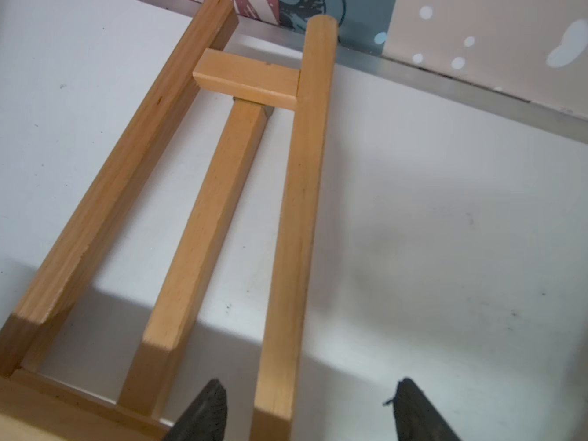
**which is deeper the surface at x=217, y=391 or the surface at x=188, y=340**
the surface at x=188, y=340

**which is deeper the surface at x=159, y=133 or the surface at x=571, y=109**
the surface at x=571, y=109

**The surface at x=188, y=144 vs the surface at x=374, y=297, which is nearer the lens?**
the surface at x=374, y=297

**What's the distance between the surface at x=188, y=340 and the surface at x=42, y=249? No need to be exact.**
11 centimeters

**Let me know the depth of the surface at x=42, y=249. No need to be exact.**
19 centimeters

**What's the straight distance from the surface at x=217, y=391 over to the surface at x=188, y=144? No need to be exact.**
15 centimeters

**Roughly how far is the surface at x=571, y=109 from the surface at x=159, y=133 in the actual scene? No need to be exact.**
28 centimeters

